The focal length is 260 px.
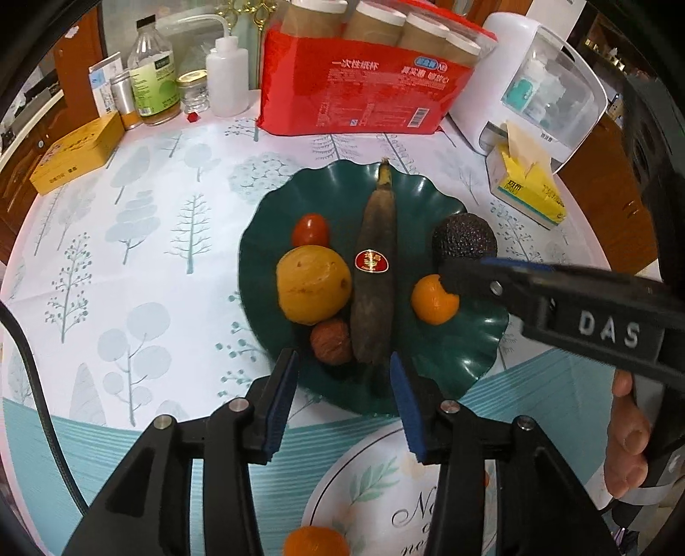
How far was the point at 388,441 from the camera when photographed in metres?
0.175

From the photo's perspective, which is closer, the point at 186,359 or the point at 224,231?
the point at 186,359

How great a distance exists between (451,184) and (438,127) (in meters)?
0.165

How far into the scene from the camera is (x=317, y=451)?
164 mm

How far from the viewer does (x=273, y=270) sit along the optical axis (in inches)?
7.75

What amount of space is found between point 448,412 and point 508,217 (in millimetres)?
348

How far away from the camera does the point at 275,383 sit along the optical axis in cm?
9.3

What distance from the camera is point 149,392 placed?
0.154m

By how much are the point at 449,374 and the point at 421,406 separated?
12.7 centimetres

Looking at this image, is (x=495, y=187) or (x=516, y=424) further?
(x=495, y=187)

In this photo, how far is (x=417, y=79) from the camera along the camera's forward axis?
0.793 ft

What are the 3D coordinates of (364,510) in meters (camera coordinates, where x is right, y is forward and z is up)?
(0.018, 0.148, -0.168)

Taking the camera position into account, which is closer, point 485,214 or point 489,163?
point 485,214

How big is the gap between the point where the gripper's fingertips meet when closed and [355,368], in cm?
5.9

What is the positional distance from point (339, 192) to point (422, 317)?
0.143 m

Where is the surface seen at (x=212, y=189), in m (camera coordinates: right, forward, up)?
(-0.137, 0.242, 0.107)

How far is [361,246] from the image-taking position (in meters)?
0.198

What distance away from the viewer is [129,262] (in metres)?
0.192

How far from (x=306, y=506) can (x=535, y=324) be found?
7.37 inches

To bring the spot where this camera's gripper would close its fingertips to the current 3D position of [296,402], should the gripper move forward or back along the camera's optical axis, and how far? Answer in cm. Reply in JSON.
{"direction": "forward", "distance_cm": 4.6}

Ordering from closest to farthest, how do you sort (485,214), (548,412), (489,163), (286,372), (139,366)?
(286,372) → (139,366) → (548,412) → (485,214) → (489,163)

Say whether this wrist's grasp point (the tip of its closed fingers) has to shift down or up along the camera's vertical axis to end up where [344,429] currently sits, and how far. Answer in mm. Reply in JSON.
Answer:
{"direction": "down", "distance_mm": 68}

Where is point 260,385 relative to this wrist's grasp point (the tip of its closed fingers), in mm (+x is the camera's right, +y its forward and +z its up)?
(-31, -36, -2)

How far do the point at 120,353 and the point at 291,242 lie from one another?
0.181 meters

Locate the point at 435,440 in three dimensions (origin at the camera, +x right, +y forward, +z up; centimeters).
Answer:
(2.9, 6.7, -4.6)

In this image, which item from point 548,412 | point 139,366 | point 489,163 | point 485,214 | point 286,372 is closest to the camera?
point 286,372

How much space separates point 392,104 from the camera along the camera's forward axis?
0.279 metres
